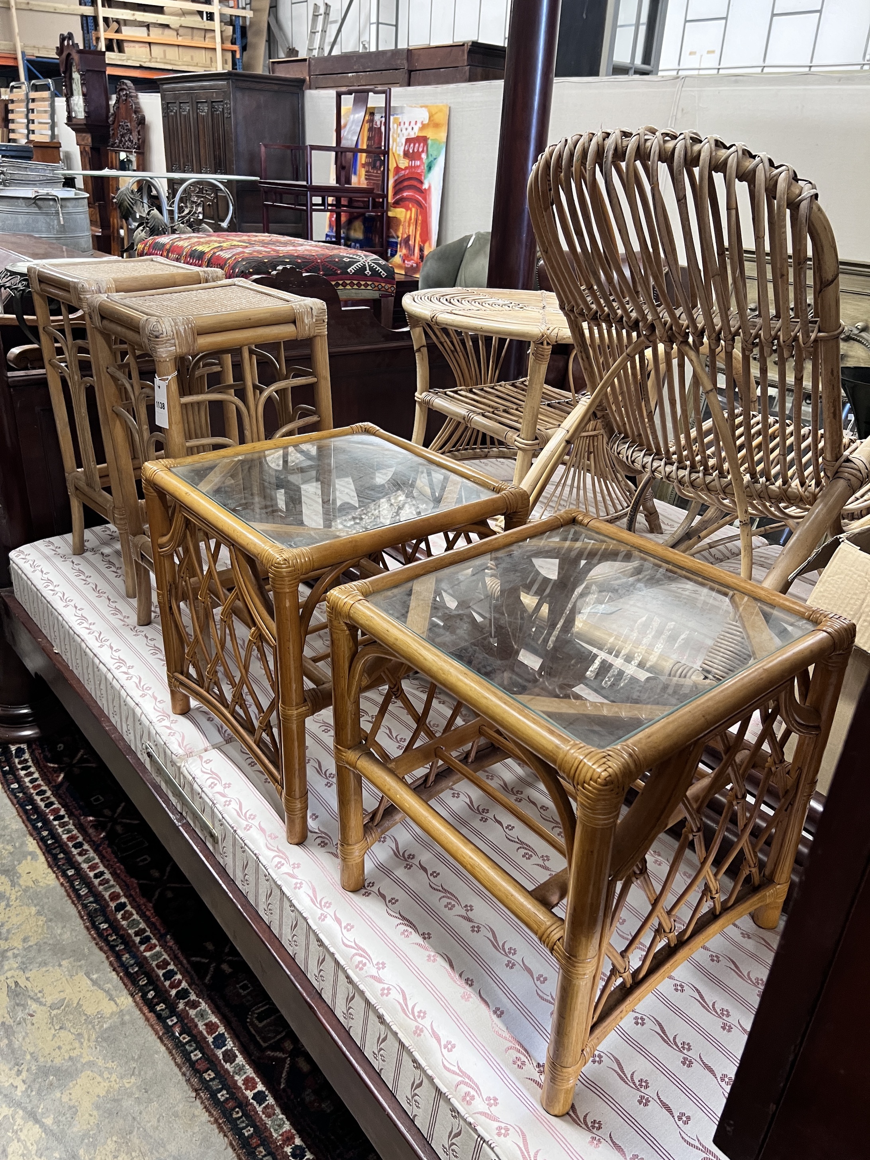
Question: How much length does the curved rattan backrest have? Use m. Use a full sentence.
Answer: The true length of the curved rattan backrest, not its pixel size, is 0.72m.

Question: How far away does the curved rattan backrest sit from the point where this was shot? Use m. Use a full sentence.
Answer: The photo places the curved rattan backrest at a depth of 1.88m.

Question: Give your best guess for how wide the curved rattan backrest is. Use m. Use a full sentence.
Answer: Edge to edge, the curved rattan backrest spans 0.49m.

